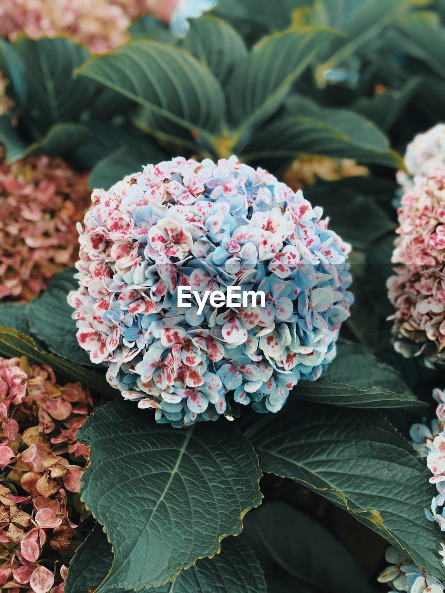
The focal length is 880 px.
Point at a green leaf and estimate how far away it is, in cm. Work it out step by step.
Position in the image: (323, 139)
Opposite edges: (253, 137), (387, 140)
Size in pixels = √((387 - 253)² + (140 - 137)²) = 134 px
True size ≈ 11.1 cm
Distance from the camera = focal length · true size / size in pixels = 880 · 11.1 / 134 = 72.9 cm
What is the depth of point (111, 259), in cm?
53.0
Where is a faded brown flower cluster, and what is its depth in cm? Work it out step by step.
Position in the image: (320, 170)
Opposite edges: (283, 175), (366, 167)
Size in pixels = √((366 - 283)² + (175 - 167)²) = 83 px
True size ≈ 7.9 cm
Distance from the camera = focal length · true size / size in pixels = 880 · 7.9 / 83 = 83.8 cm
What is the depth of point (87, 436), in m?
0.534
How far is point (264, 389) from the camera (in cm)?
53.8
